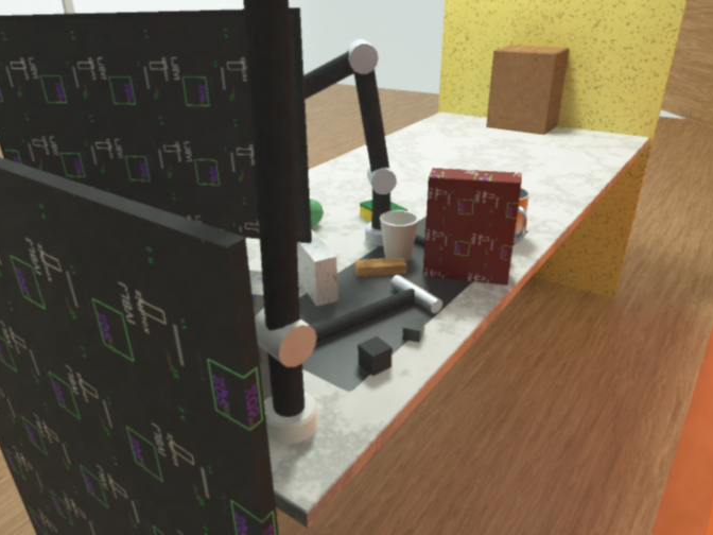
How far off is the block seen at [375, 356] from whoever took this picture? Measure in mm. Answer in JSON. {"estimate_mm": 835}
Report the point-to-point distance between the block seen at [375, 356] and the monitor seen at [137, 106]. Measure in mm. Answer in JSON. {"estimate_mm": 554}
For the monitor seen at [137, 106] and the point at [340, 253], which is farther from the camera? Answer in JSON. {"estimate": "point at [340, 253]"}
